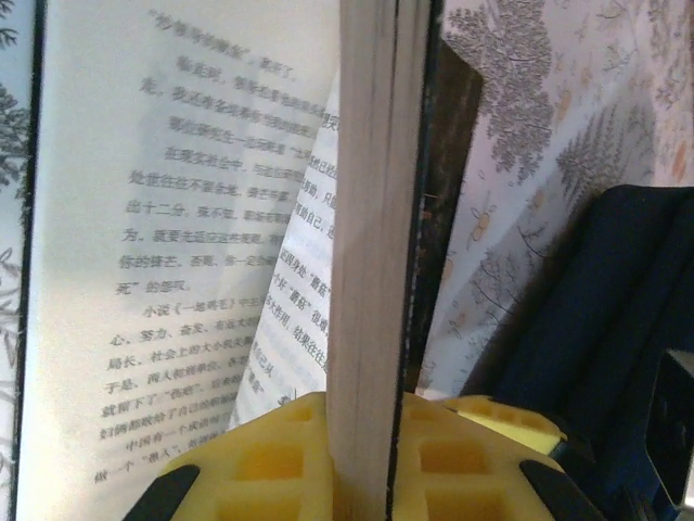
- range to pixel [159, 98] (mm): 106
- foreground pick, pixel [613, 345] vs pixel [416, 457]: pixel [416, 457]
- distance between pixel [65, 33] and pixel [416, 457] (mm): 110
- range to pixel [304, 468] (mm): 63
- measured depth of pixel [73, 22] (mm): 90
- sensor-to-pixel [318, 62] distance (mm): 133
